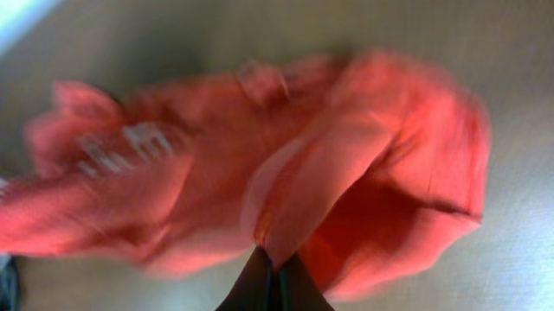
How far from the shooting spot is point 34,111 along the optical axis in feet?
1.616

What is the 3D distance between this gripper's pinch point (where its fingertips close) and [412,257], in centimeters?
20.0

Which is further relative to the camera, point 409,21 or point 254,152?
point 254,152

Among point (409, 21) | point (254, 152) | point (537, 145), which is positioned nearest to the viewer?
point (537, 145)

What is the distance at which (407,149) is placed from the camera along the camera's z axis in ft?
0.774

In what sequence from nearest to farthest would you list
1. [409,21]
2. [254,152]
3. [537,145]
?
[537,145]
[409,21]
[254,152]

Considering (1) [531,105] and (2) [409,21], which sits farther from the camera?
(2) [409,21]

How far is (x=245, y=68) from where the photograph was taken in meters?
0.314

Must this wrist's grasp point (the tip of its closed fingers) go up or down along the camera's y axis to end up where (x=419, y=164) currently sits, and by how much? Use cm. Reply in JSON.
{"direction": "up", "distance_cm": 2.6}

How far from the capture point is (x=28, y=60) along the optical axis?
0.490 meters

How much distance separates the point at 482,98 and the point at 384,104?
0.249ft

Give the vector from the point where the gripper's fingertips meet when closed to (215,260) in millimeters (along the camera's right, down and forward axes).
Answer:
(-71, 92, 241)

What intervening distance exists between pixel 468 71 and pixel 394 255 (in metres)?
0.167

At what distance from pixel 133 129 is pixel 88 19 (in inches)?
7.92

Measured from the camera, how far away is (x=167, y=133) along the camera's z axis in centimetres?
34.1

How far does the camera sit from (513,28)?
0.217 metres

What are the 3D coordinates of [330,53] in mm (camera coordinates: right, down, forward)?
(55, -100, 275)

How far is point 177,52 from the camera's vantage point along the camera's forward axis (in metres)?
0.354

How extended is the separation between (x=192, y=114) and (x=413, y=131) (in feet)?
0.777

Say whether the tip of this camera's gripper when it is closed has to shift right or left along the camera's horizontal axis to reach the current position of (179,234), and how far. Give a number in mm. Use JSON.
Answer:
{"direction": "left", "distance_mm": 110}

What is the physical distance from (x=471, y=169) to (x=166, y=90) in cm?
34.0

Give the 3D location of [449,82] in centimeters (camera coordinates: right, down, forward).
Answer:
(14.8, -6.1, 23.6)

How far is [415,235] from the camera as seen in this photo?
0.239m

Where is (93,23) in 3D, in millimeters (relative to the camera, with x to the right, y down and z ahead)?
(-271, -196, 416)

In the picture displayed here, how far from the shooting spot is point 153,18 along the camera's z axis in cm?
36.7

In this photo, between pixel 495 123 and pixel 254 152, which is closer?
pixel 495 123

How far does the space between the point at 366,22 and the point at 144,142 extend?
286mm
